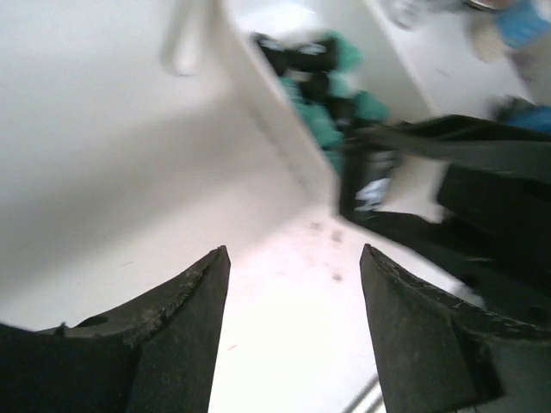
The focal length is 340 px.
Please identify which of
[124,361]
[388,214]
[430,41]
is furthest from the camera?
[430,41]

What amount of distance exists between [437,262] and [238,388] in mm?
196

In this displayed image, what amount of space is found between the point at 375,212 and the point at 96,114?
23.5 centimetres

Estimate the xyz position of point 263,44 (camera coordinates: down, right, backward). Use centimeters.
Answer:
(-15.8, -1.3, -32.3)

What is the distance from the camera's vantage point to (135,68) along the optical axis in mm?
297

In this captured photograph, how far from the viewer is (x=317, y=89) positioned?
321 mm

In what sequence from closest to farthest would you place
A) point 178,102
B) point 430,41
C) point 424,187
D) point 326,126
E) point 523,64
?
point 178,102
point 326,126
point 424,187
point 430,41
point 523,64

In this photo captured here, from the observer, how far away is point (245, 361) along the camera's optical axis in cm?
28.9

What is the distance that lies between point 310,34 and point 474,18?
0.311 m

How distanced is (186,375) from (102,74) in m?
0.278

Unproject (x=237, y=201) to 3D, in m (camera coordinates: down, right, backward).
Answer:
(-0.006, -0.036, -0.313)

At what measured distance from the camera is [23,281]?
0.236 metres

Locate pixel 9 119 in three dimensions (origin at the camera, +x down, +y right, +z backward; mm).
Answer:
(-67, -201, -251)

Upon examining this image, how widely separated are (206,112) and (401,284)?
0.265m

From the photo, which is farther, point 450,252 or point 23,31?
point 23,31

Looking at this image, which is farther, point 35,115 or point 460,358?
point 35,115

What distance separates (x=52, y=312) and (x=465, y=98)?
1.789ft

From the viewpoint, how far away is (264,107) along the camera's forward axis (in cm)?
31.4

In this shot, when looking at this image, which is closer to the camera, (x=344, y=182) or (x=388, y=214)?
(x=344, y=182)

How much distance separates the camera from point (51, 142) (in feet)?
0.852

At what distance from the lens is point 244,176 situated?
1.051 ft

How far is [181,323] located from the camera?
89mm

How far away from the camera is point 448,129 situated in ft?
0.674
